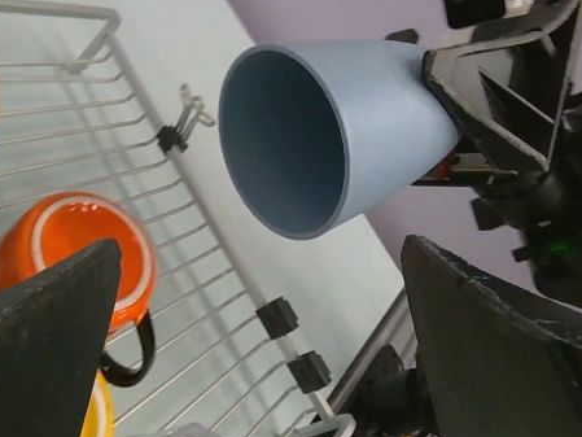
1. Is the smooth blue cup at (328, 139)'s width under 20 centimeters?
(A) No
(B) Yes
B
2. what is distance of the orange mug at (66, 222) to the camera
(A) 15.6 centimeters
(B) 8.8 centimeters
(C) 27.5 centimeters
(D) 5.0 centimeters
C
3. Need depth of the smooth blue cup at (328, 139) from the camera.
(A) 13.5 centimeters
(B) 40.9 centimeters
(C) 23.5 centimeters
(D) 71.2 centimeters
C
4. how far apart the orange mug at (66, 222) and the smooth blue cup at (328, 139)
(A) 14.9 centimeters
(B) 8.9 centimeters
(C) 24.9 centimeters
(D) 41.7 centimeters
A
